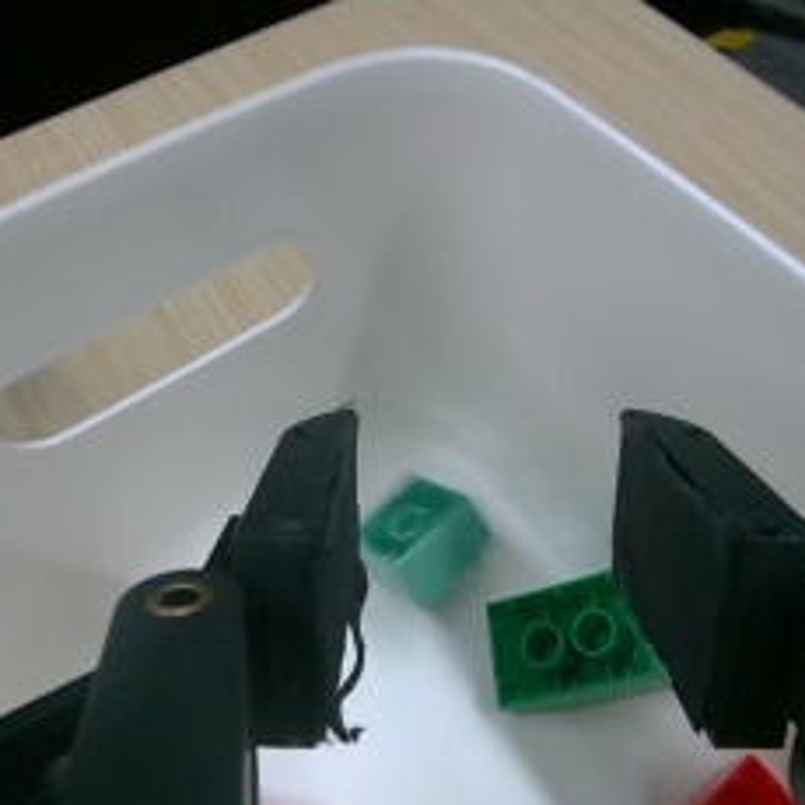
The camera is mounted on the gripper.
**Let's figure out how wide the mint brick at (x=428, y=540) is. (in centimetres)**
3.6 cm

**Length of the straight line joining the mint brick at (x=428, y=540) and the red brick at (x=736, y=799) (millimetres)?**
107 mm

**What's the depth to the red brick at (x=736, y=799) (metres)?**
0.193 m

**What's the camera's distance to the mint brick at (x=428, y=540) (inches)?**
9.2 in

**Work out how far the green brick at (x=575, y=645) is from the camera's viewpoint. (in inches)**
8.4 in

